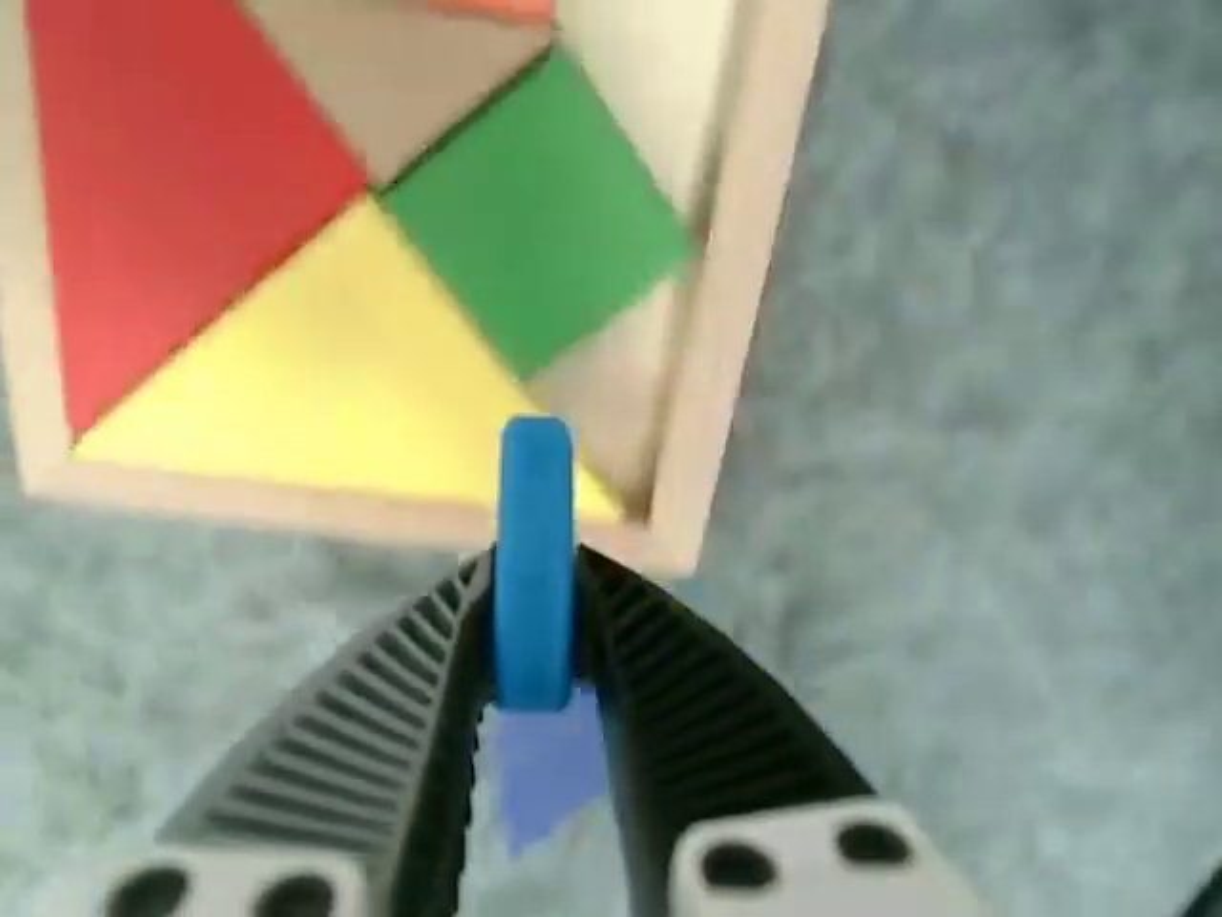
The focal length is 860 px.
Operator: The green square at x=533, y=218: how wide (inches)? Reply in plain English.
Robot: Roughly 1.5 inches.
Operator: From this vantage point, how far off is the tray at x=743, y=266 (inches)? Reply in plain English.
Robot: Roughly 5.6 inches from the viewpoint.
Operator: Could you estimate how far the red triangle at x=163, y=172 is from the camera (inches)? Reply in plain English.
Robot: Looks like 5.4 inches.
